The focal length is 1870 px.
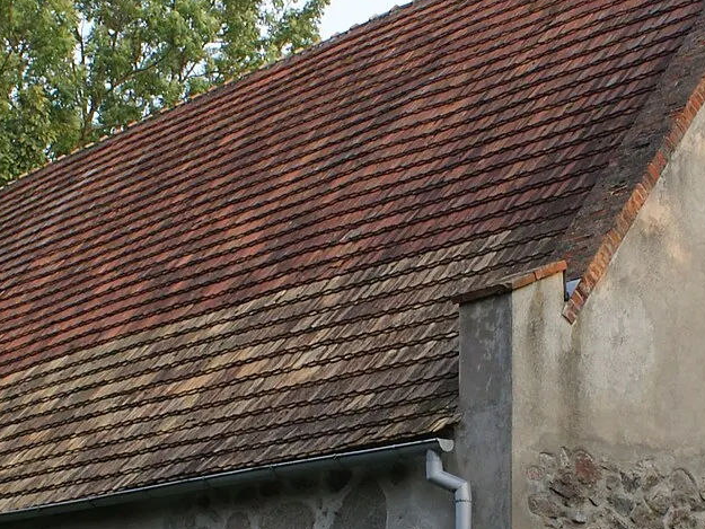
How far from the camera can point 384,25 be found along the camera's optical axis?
1693 centimetres

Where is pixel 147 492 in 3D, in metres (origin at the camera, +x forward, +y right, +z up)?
(11.86, -1.30, -1.45)

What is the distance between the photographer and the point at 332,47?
57.1 ft

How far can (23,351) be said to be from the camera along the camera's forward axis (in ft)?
52.7

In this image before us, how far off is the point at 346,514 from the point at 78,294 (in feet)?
19.7

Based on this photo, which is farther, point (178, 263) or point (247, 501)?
point (178, 263)

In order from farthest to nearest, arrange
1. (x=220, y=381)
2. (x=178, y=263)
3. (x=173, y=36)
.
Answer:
1. (x=173, y=36)
2. (x=178, y=263)
3. (x=220, y=381)

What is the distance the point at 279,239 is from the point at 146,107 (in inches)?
735

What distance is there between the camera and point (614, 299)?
1087 cm

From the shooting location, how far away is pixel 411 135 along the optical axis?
14219 millimetres

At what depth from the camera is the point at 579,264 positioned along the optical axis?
417 inches

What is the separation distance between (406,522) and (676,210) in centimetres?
261

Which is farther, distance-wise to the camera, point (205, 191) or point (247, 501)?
point (205, 191)

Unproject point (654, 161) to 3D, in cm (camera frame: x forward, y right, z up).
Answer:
(1130, 183, 62)

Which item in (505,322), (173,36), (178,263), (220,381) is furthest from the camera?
(173,36)

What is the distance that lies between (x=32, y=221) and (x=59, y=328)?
398 cm

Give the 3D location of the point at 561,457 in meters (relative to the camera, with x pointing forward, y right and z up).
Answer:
(10.36, 1.17, -1.08)

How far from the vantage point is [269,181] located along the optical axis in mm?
15476

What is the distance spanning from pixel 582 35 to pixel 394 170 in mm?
1693

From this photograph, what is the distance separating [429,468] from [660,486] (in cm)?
155

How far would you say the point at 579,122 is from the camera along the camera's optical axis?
12510 millimetres

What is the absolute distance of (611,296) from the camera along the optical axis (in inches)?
427
